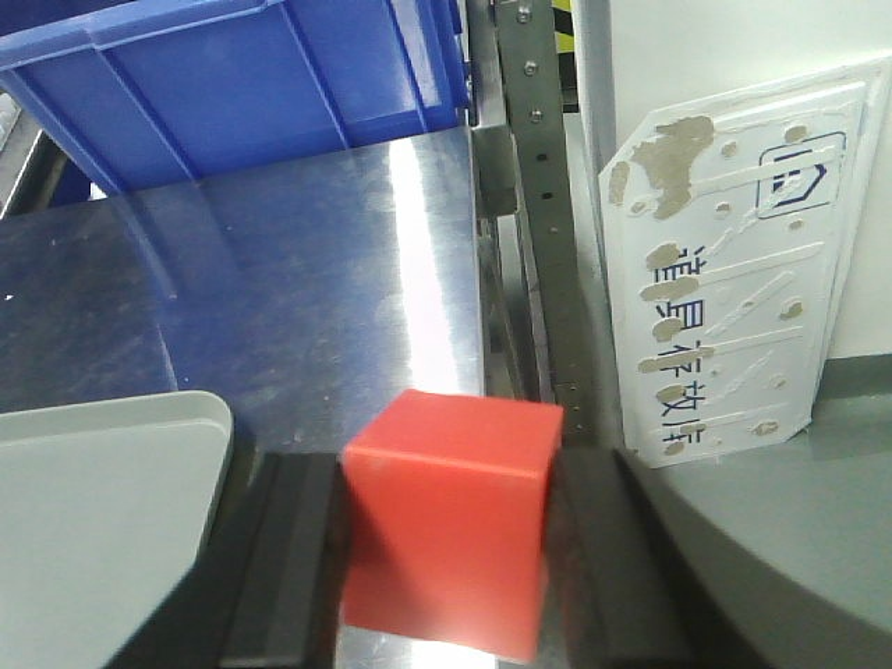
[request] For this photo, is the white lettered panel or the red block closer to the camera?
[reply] the red block
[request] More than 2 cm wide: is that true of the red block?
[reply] yes
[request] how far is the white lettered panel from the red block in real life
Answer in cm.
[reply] 85.4 cm
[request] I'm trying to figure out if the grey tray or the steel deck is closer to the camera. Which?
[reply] the grey tray
